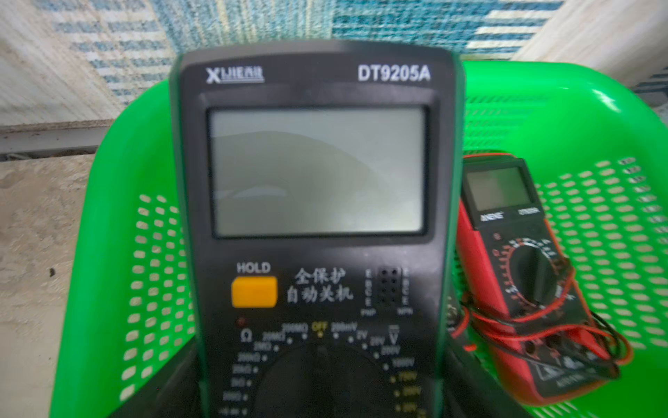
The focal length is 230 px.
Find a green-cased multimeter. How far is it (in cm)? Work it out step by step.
Location: (314, 217)
Edge pixels: (187, 229), (454, 229)
Apparent span = 454 - 187 = 267 px
True span ~ 7.6 cm
Distance = focal length * true span / apparent span = 230 * 7.6 / 267 = 6.5 cm
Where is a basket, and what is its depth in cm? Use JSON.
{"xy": [596, 119], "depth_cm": 17.1}
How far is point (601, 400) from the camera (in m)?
0.160
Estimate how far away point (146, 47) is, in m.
0.173
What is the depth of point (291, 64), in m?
0.061
